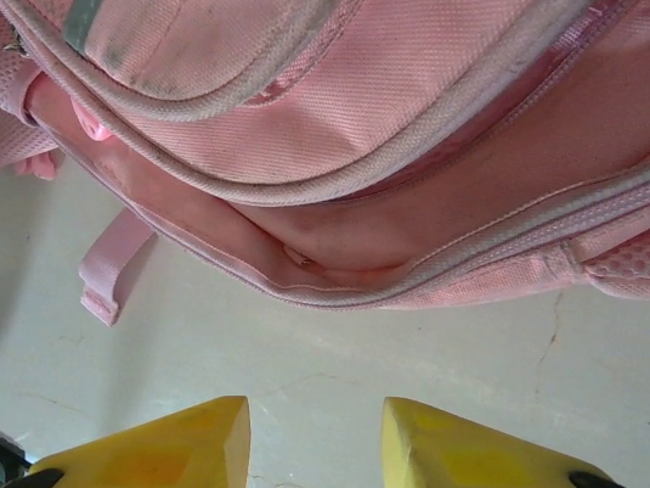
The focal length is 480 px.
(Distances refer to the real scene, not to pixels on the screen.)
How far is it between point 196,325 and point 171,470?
0.187m

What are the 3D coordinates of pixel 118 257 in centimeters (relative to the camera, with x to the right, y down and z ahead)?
(-11.1, 0.7, 25.3)

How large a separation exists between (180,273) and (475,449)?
205 millimetres

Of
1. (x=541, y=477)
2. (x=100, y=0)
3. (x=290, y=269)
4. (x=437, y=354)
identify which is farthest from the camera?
(x=437, y=354)

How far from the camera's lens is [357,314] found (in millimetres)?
215

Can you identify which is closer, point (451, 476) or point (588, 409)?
point (451, 476)

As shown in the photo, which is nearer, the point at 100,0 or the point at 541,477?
the point at 541,477

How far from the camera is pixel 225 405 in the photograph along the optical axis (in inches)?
3.35

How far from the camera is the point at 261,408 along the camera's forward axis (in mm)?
246

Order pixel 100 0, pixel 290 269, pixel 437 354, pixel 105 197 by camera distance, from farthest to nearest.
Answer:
pixel 105 197
pixel 437 354
pixel 290 269
pixel 100 0

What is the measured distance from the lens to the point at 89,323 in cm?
28.5

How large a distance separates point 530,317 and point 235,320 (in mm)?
138

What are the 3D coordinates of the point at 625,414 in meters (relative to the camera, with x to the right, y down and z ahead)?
(0.113, 0.064, 0.181)

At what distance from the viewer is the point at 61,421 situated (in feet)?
1.030

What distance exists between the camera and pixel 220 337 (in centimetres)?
24.8

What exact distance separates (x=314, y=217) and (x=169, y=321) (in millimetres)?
143

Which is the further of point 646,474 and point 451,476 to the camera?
point 646,474

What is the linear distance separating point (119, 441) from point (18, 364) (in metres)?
0.313

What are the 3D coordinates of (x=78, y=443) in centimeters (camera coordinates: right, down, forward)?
(-16.5, 13.4, 31.0)

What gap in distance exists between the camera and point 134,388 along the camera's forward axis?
0.280 meters

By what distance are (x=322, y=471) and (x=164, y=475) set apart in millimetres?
186

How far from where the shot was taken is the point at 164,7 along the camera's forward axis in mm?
102

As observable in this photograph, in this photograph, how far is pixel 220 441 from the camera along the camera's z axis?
0.071m
